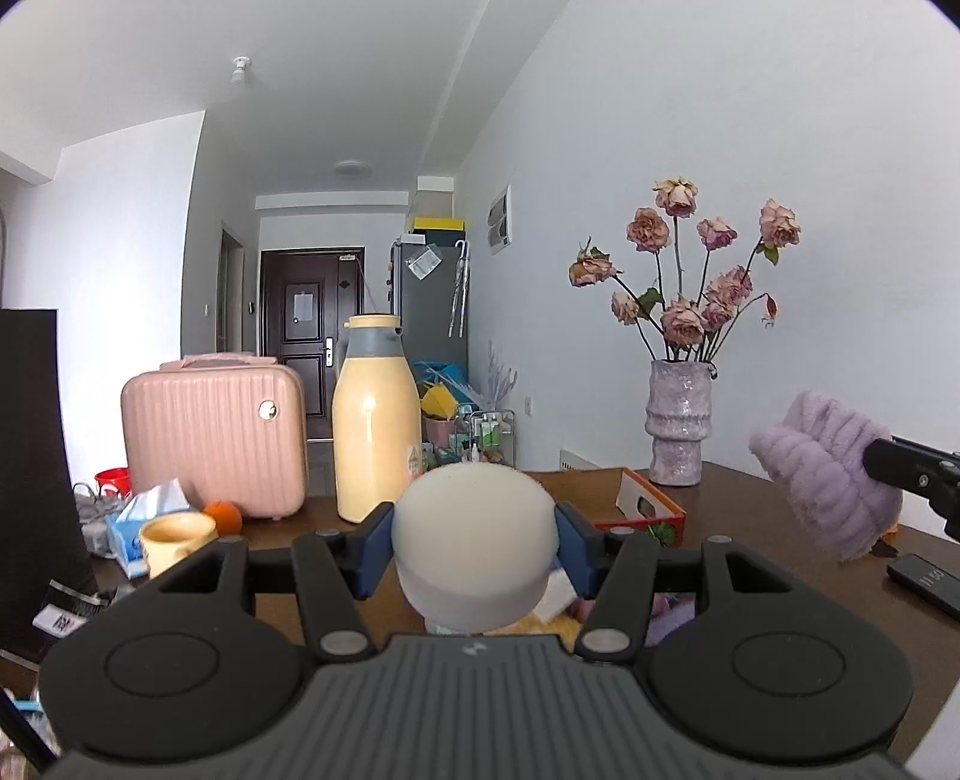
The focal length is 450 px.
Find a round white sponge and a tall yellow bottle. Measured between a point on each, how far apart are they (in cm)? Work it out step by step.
Round white sponge: pixel (474, 529), depth ≈ 12.4 cm
Tall yellow bottle: pixel (375, 393), depth ≈ 64.0 cm
Offset in the image plane ≈ 15.5 cm
Depth offset = 64.0 - 12.4 = 51.6 cm
Total distance = √(offset in the image plane² + depth offset²) = √(15.5² + 51.6²) = 53.9 cm
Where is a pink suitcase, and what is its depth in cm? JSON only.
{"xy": [221, 423], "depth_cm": 58.3}
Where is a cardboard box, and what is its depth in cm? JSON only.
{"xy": [608, 497], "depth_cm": 70.3}
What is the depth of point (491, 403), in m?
2.81
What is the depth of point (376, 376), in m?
0.64
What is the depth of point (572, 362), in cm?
175.9
